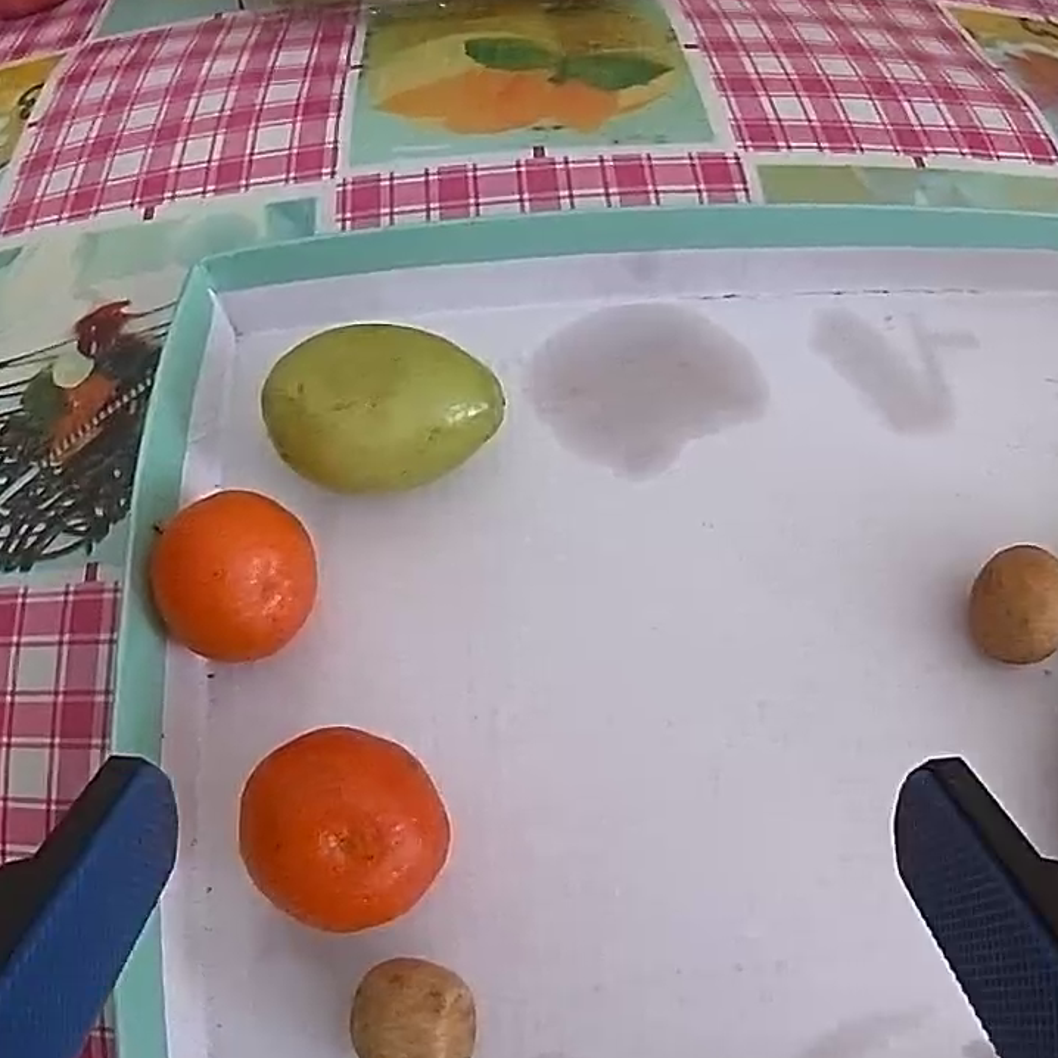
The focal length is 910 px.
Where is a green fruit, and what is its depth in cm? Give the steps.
Pixel: (373, 408)
Endpoints: (263, 408), (503, 408)
Apparent span = 503 - 263 = 240 px
True span ≈ 5.1 cm
Depth = focal length · true span / apparent span = 910 · 5.1 / 240 = 19.3 cm
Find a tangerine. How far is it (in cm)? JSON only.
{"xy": [341, 821], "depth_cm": 14.7}
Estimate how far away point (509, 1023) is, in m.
0.159
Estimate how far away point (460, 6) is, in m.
0.300
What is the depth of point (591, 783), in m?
0.180
